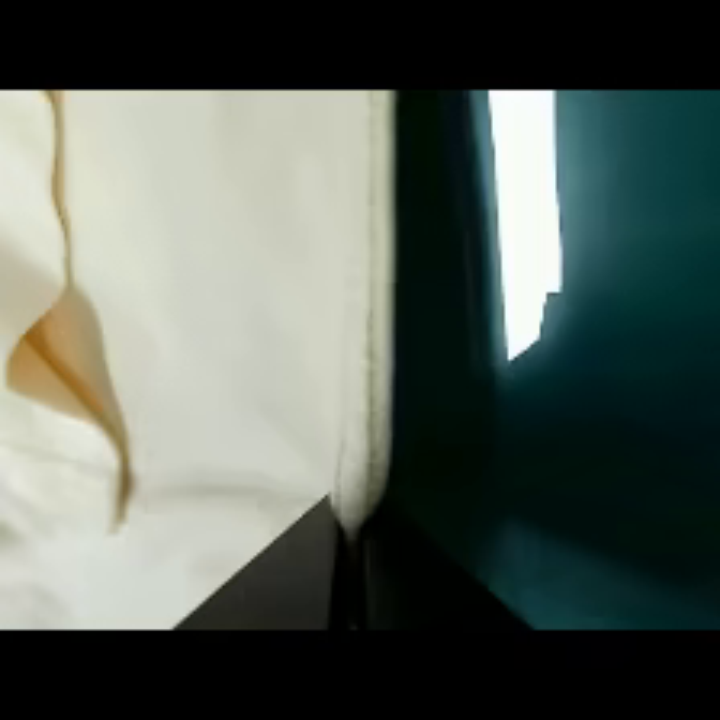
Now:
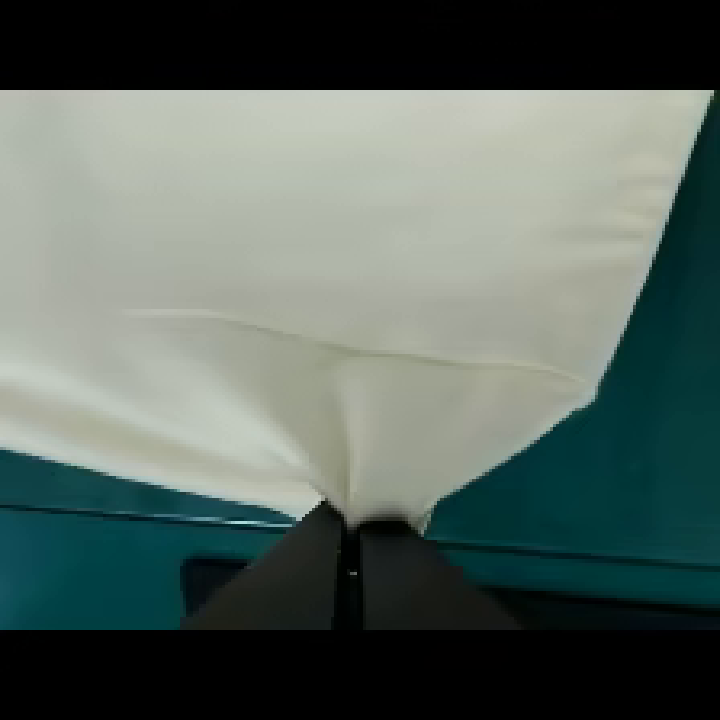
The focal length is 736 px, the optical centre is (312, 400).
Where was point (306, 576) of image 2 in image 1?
on the gripper
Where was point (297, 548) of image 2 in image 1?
on the gripper
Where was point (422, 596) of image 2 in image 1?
on the gripper
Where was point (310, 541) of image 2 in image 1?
on the gripper
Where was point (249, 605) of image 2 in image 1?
on the gripper
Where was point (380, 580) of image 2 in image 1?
on the gripper
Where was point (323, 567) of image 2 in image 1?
on the gripper
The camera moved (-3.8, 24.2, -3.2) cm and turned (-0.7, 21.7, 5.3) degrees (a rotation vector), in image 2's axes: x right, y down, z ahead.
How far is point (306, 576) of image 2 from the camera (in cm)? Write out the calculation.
Same point in image 1: it moves with the camera, so can't triangulate
Estimated depth ≈ 12.0 cm
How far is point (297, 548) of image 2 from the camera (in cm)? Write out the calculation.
Same point in image 1: it moves with the camera, so can't triangulate
Estimated depth ≈ 13.3 cm
